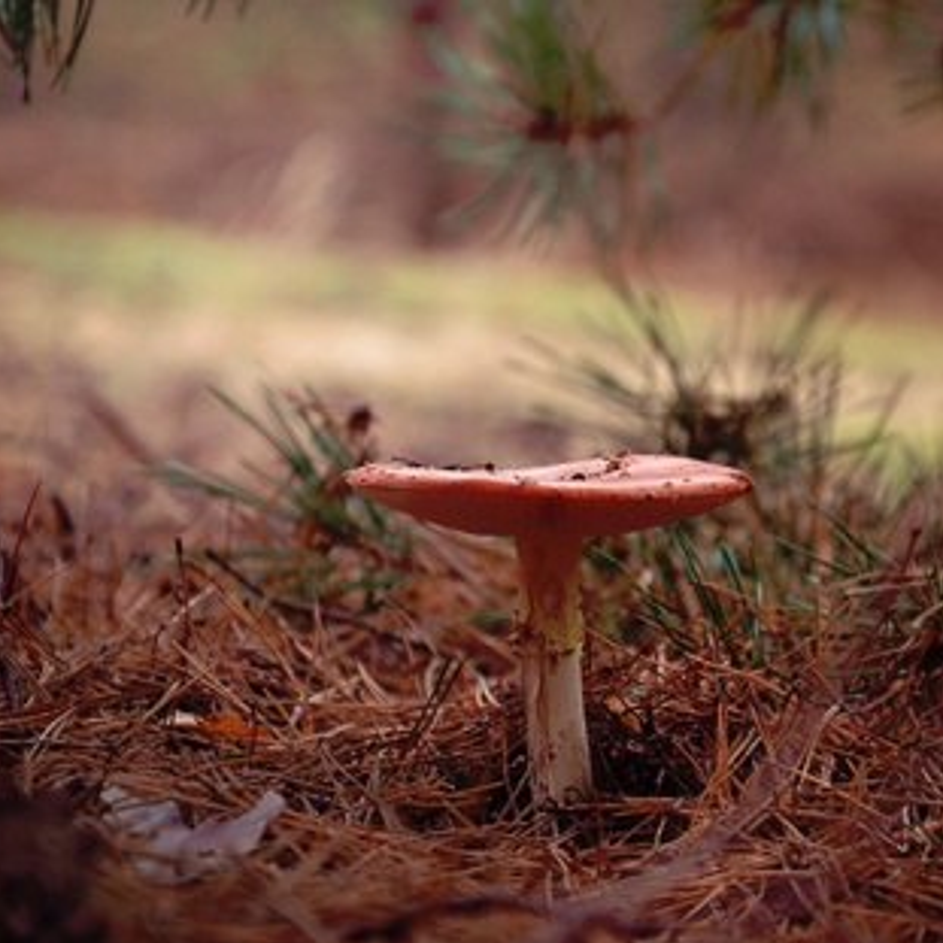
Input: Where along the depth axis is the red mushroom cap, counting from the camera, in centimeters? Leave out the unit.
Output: 57.5
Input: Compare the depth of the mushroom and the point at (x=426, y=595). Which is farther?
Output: point at (x=426, y=595)
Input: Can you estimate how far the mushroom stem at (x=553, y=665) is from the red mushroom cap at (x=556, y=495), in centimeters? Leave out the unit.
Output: 8.1
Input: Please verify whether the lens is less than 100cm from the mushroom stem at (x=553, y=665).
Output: Yes.
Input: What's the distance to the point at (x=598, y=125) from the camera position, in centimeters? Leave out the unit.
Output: 96.1
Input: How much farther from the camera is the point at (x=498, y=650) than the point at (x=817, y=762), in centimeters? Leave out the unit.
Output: 12.4
